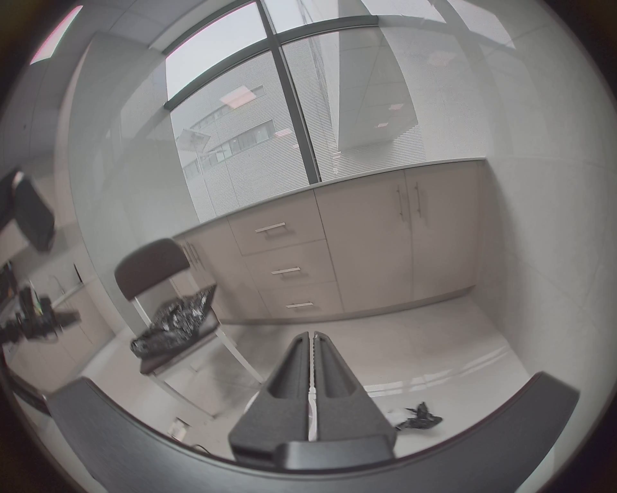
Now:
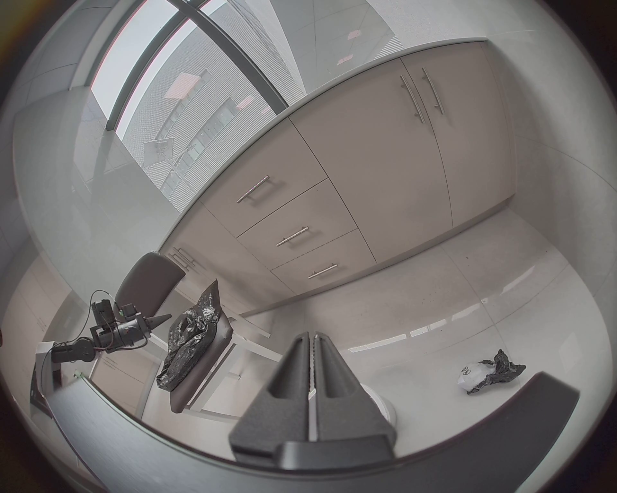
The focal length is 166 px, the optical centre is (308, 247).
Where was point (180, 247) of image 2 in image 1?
[192, 243]
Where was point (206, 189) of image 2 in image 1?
[236, 212]
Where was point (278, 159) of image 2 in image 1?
[296, 214]
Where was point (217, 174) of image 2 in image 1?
[249, 206]
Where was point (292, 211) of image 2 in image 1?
[292, 253]
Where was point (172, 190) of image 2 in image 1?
[197, 190]
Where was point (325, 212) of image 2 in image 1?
[316, 261]
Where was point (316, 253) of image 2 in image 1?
[299, 289]
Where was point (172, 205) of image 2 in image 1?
[192, 202]
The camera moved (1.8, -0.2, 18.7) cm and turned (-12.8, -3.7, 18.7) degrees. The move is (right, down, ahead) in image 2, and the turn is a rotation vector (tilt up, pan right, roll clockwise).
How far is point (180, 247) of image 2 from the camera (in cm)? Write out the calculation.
In image 1: (192, 243)
Lens distortion: too large to triangulate
Depth by eye ≈ 72.3 cm
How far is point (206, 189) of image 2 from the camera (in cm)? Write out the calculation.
In image 1: (236, 212)
Lens distortion: too large to triangulate
Depth by eye ≈ 53.4 cm
